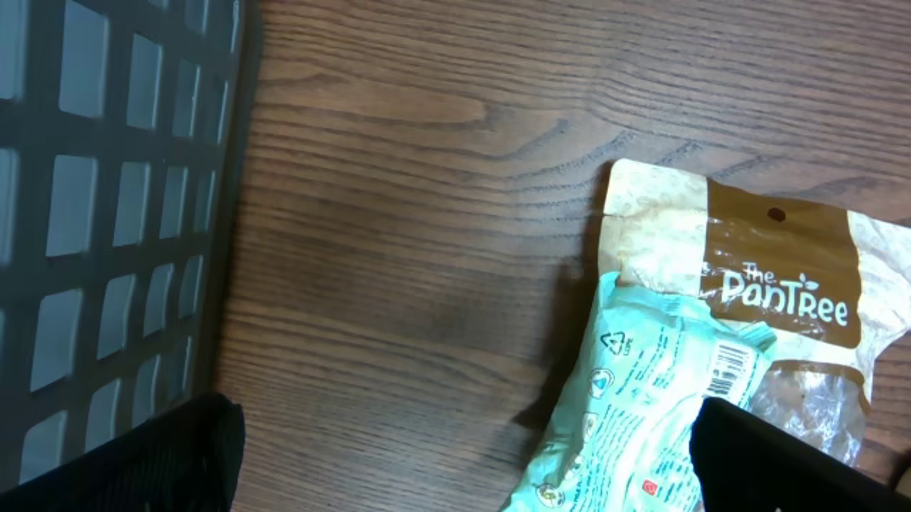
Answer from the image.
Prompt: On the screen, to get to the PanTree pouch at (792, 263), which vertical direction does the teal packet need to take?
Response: up

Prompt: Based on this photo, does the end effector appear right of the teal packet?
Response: no

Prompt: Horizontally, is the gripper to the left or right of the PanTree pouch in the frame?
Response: left

